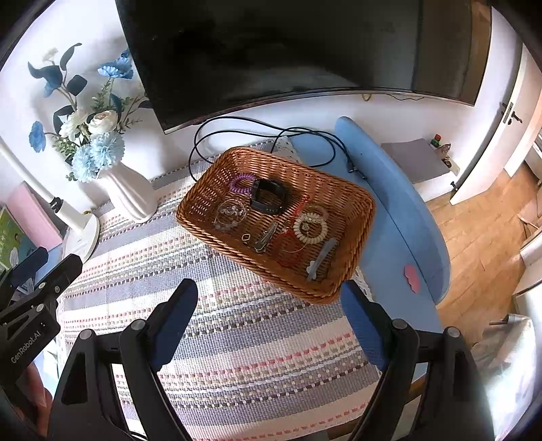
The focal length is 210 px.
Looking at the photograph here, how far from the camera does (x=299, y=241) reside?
332mm

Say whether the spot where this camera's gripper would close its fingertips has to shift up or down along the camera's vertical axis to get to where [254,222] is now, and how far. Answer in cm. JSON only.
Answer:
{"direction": "up", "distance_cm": 4.1}

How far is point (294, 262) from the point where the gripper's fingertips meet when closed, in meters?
0.20

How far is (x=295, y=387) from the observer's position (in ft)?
0.77

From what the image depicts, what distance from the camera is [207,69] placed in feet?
0.77

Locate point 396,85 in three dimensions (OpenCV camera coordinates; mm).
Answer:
(276, -304, 319)

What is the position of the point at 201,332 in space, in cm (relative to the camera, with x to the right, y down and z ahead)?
(-10.9, 17.1, 28.9)

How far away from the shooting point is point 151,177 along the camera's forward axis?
1.571 feet

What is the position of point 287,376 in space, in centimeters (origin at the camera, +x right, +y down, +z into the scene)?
(2.5, 21.9, 24.5)

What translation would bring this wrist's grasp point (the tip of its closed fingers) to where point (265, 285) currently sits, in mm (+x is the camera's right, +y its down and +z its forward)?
(-9, 59, 192)

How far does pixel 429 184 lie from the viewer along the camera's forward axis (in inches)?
24.06

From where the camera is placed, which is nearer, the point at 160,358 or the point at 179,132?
the point at 160,358

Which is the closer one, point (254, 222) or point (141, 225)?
point (254, 222)

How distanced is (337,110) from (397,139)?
32.3 cm

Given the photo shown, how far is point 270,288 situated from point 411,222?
268 mm

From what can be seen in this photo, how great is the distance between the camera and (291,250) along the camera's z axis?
1.073 feet

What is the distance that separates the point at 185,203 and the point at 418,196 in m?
0.40

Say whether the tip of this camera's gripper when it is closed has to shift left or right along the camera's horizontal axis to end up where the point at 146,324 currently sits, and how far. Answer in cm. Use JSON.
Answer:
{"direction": "left", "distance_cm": 5.3}

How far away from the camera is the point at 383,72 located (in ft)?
0.95

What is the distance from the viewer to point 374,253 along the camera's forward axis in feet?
1.08

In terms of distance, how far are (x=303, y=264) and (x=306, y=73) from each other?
12.54 inches

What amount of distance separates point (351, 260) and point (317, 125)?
39.3 cm

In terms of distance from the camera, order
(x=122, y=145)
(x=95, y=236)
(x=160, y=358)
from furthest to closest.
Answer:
1. (x=95, y=236)
2. (x=122, y=145)
3. (x=160, y=358)

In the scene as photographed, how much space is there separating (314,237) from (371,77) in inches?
13.35

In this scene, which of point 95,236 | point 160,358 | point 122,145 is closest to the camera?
point 160,358

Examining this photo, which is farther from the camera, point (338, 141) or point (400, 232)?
point (338, 141)

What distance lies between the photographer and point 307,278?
0.987 ft
